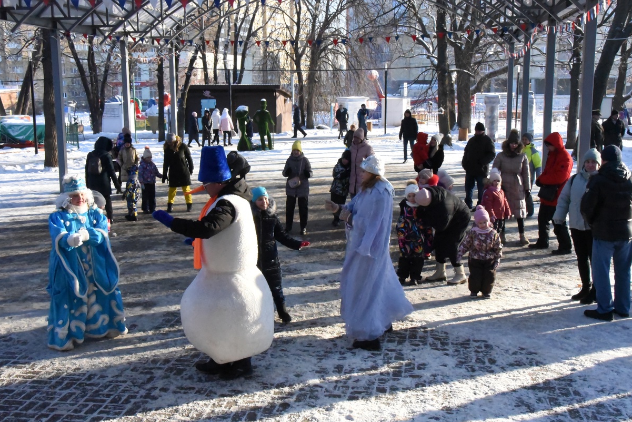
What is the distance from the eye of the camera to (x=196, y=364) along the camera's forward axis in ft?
16.2

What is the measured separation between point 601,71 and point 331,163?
27.7 feet

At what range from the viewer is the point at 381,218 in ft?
16.7

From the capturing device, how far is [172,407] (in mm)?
4307

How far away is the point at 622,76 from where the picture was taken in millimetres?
26096

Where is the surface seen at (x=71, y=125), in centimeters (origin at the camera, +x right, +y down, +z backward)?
(-1058, -372, -2643)

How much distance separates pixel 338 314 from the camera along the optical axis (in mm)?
6214

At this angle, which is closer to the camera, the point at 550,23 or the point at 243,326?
the point at 243,326

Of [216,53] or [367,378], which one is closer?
[367,378]

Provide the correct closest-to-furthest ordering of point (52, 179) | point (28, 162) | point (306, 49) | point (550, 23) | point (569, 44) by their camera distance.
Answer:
point (550, 23) < point (52, 179) < point (28, 162) < point (569, 44) < point (306, 49)

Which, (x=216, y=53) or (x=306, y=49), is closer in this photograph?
(x=216, y=53)

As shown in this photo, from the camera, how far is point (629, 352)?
17.1 feet

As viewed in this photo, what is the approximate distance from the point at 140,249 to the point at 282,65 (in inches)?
1443

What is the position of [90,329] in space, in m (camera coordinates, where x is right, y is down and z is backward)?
(-2.01, 1.05, -5.45)

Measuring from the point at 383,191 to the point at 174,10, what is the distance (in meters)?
13.0

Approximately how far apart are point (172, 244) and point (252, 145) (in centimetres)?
1574

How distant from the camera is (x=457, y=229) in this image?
7.03 m

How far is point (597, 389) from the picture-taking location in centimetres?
457

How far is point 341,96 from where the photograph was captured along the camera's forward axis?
134 ft

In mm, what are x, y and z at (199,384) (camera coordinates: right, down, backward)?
(-887, 1325, -4671)

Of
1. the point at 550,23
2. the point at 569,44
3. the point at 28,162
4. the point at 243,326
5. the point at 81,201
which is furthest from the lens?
the point at 569,44

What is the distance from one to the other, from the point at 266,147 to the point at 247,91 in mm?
7681

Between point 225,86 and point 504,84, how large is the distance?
130 ft
